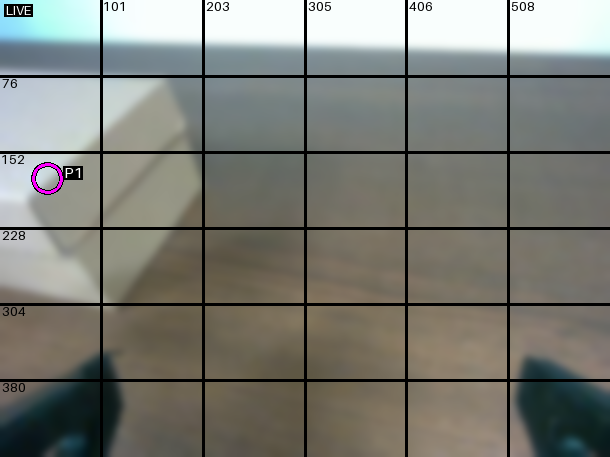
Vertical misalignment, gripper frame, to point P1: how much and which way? 0.006 m up
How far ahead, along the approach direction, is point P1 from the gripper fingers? ~0.131 m
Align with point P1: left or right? left
